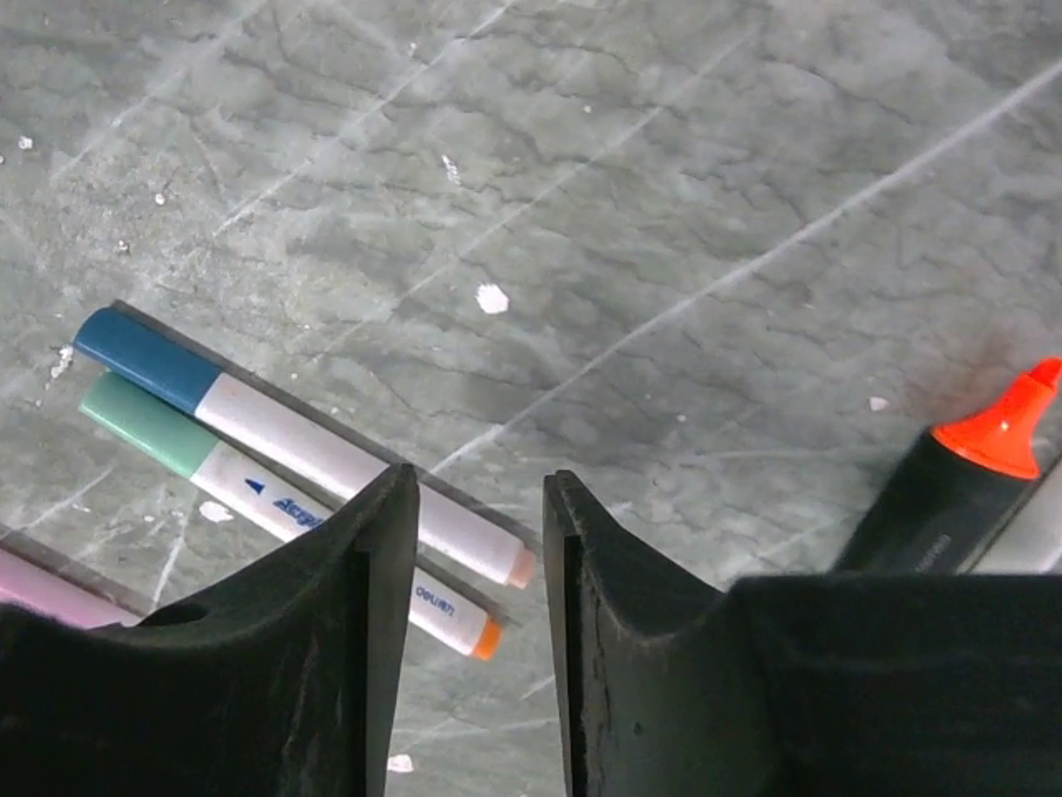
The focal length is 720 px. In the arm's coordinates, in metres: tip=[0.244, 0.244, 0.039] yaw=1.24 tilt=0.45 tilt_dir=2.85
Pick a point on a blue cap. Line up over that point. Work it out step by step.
Blue cap: at (140, 356)
Spot straight below the gripper: (487, 418)
Error right in the image ≈ -0.079 m
Error up in the image ≈ 0.018 m
Image right, in the arm's axes = (cos(yaw), sin(yaw)) = (cos(1.24), sin(1.24)) = (0.325, 0.946)
Image up, in the arm's axes = (-sin(yaw), cos(yaw)) = (-0.946, 0.325)
Move = error right * image right + error up * image up = -0.079 * (0.325, 0.946) + 0.018 * (-0.946, 0.325) = (-0.043, -0.069) m
Goal = tip + move = (0.244, 0.244) + (-0.043, -0.069) = (0.201, 0.175) m
Distance to move = sqrt((-0.043)^2 + (-0.069)^2) = 0.081 m
Lined up to begin with (within 0.02 m)? 0.081 >= 0.02, so no
